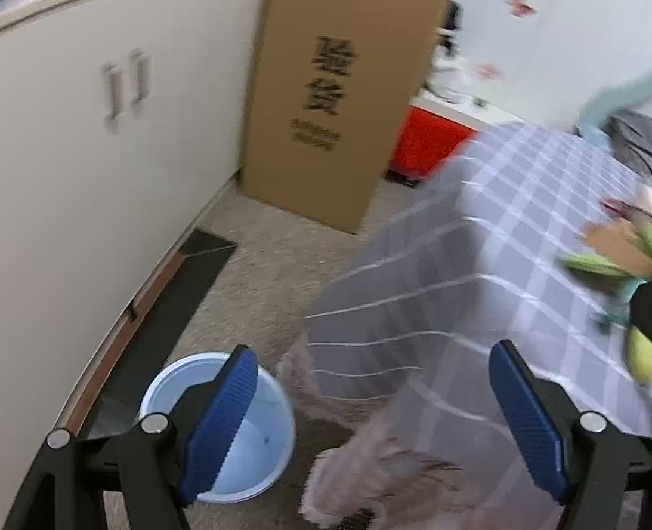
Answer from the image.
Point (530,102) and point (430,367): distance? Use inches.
63.8 in
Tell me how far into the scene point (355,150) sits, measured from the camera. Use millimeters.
1024 mm
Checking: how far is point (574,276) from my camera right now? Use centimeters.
19.9 cm
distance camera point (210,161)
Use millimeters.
980 mm
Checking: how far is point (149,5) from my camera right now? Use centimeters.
44.6 cm
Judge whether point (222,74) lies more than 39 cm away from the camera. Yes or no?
yes
